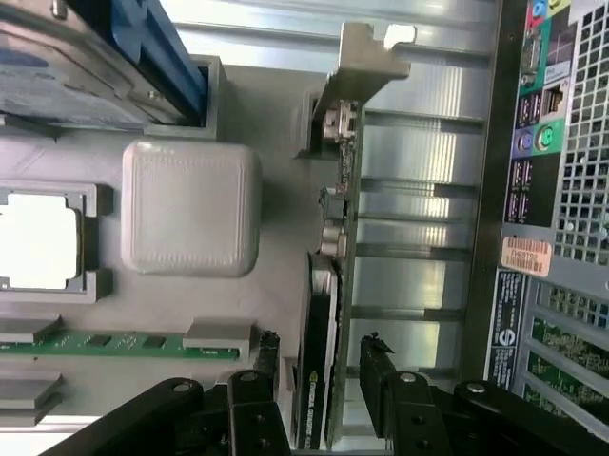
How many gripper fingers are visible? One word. Two
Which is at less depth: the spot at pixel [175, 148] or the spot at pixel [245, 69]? The spot at pixel [175, 148] is closer to the camera.
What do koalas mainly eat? Eucalyptus leaves
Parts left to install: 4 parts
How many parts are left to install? There are 4 parts left to install.
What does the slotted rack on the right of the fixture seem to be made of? Shiny metal
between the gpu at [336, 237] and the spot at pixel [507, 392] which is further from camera The gpu at [336, 237] is the more distant one.
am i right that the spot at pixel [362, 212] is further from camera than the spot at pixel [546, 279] yes
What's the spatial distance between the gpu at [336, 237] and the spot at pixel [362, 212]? roughly 82 millimetres
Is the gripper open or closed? It is open
